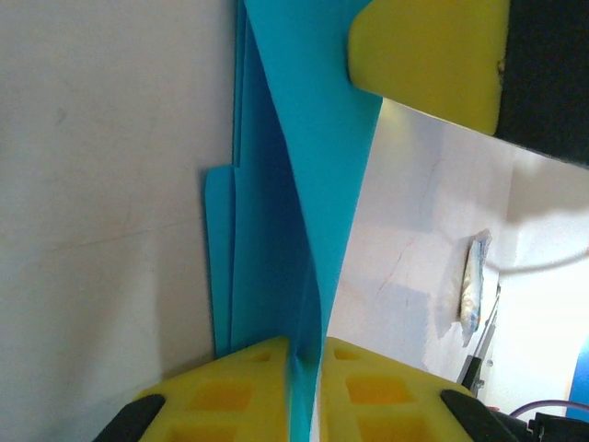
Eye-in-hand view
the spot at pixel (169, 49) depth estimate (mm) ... 64
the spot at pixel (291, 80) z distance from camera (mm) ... 79
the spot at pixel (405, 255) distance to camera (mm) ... 185
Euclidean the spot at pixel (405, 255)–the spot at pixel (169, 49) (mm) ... 152
